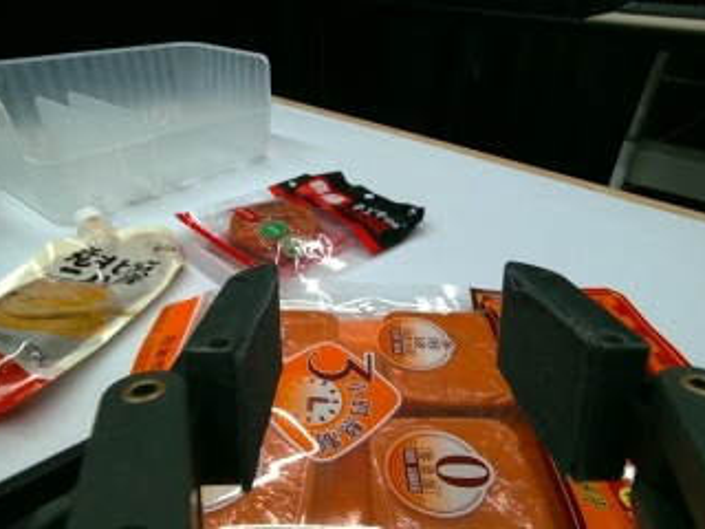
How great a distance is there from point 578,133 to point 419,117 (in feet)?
2.520

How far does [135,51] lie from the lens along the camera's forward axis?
0.465 meters

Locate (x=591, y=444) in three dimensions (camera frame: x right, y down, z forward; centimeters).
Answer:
(3.7, 2.7, 7.3)

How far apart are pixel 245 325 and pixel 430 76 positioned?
172.9 centimetres

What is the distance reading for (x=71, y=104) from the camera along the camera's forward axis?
0.431 m

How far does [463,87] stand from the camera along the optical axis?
1.644 m

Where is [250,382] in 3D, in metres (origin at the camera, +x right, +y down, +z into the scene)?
(-0.016, 0.018, 0.073)

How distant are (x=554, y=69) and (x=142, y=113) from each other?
190.6 cm

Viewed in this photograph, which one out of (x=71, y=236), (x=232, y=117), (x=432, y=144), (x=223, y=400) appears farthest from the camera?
(x=432, y=144)

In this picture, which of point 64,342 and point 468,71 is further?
point 468,71

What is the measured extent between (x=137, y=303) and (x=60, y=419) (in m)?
0.074

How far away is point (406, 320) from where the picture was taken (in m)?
0.236

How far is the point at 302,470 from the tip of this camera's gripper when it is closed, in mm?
87

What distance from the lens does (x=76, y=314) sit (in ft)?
0.778

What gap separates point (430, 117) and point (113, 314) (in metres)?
1.626

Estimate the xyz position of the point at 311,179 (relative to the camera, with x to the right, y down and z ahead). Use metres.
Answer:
(-0.034, -0.071, 0.401)

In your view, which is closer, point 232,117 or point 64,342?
point 64,342

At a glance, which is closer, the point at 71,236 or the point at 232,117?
the point at 71,236

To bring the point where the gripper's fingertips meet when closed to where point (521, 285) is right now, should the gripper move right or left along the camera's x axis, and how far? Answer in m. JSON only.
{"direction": "right", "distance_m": 0.024}

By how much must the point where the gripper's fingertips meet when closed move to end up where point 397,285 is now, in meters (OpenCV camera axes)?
(0.020, 0.007, 0.189)

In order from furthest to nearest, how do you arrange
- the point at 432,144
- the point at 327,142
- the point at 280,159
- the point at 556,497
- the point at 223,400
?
the point at 432,144
the point at 327,142
the point at 280,159
the point at 556,497
the point at 223,400

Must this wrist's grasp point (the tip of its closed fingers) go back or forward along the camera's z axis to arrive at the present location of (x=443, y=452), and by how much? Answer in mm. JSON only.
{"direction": "forward", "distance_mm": 59}

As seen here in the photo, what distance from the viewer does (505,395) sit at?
200 mm

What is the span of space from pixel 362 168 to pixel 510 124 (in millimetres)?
1920

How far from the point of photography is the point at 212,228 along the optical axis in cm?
32.4

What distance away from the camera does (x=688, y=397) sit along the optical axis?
0.062m

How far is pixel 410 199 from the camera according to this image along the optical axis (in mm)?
411
